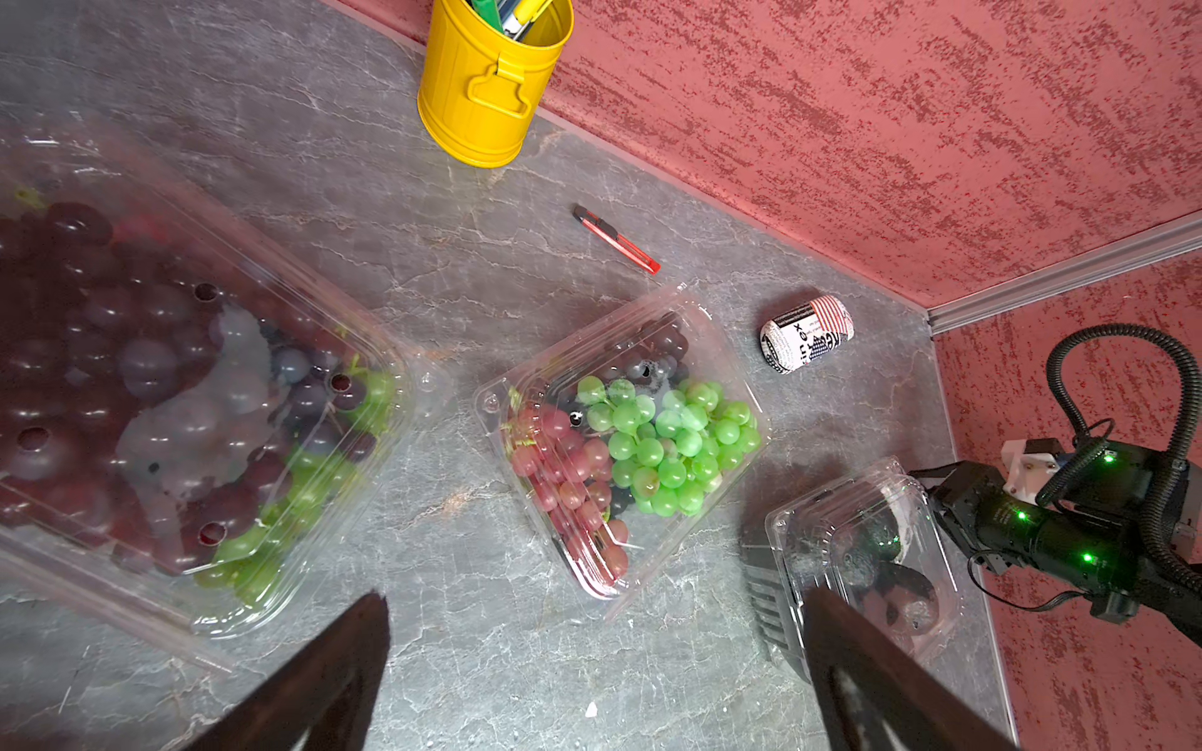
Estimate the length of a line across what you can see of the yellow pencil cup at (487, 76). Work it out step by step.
Physical size ≈ 9.1 cm
Edges: (424, 66), (545, 87)
Size in the image = √((545 - 424)² + (87 - 66)²) = 123 px
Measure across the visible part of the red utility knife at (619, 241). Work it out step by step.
Physical size ≈ 10.2 cm
Edges: (574, 209), (658, 270)
Size in the image = √((658 - 574)² + (270 - 209)²) = 104 px
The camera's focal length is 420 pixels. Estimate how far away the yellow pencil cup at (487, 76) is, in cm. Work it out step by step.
Depth = focal length · physical size / size in the image = 420 · 9.1 / 123 = 31.1 cm
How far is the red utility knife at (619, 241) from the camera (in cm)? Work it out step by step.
Depth = focal length · physical size / size in the image = 420 · 10.2 / 104 = 41.2 cm
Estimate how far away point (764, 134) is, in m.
0.452
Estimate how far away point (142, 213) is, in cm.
19.4
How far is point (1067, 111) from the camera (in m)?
0.407
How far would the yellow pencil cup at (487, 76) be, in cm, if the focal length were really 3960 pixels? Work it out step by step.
Depth = focal length · physical size / size in the image = 3960 · 9.1 / 123 = 293.0 cm
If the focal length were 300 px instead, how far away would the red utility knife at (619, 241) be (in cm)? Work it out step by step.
Depth = focal length · physical size / size in the image = 300 · 10.2 / 104 = 29.4 cm
